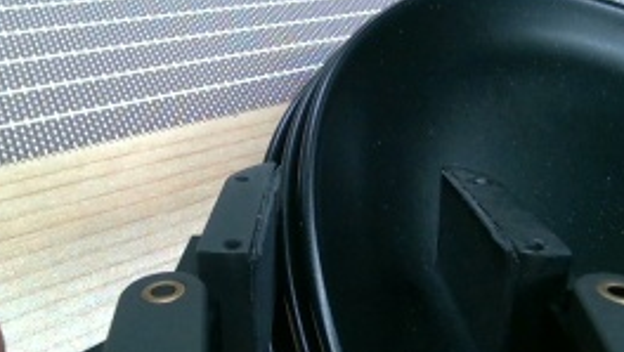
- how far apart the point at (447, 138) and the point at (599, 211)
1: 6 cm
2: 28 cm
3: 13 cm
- 1
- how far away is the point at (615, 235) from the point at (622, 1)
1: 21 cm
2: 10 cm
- 1
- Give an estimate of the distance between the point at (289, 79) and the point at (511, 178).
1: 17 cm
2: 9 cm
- 2
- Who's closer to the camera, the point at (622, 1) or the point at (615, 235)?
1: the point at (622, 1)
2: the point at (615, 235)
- 2
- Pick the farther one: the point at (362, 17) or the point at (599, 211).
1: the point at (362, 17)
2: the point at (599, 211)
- 1
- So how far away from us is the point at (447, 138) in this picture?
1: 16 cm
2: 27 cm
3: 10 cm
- 1
